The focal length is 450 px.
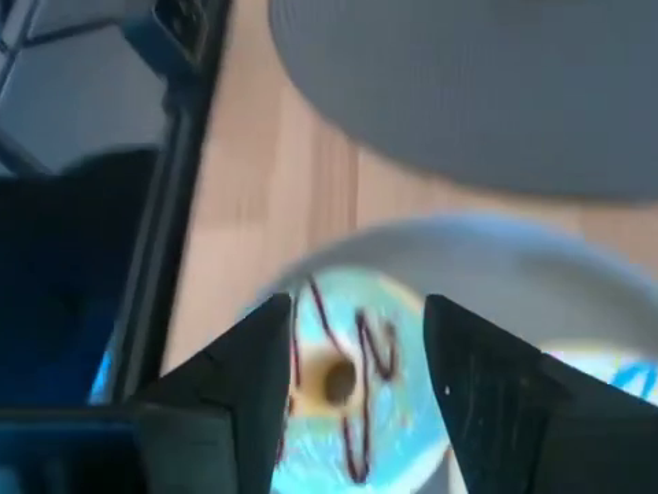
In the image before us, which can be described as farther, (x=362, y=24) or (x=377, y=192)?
(x=362, y=24)

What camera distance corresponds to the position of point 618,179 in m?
0.18

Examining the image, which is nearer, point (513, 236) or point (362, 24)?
point (513, 236)

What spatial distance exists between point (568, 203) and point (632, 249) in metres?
0.03

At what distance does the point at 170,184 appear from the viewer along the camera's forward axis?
0.822 feet

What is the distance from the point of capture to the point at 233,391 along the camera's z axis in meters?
0.06

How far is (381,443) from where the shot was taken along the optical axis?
0.439 ft

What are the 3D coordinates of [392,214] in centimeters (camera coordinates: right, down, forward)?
(3.0, -1.5, 20.9)

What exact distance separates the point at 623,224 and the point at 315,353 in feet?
0.43

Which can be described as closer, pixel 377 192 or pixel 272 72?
pixel 377 192

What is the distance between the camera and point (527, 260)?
0.18 metres

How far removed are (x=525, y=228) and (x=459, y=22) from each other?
0.13 meters

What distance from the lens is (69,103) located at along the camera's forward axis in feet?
4.87

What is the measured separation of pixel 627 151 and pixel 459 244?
0.267 feet

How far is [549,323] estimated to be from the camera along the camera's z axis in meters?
0.17

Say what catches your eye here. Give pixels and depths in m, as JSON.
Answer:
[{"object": "pale green donut", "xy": [336, 371], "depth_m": 0.147}]

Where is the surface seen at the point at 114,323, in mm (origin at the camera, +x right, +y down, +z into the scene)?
(-111, 39, 229)

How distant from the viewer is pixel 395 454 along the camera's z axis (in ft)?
0.43
